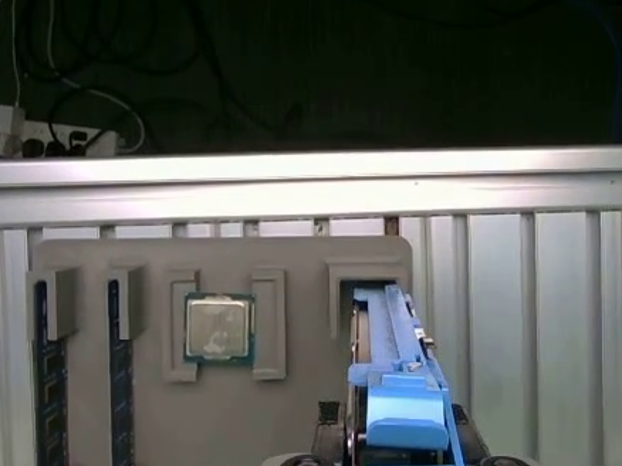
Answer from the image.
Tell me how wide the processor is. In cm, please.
About 3.6 centimetres.
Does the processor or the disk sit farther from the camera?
The processor.
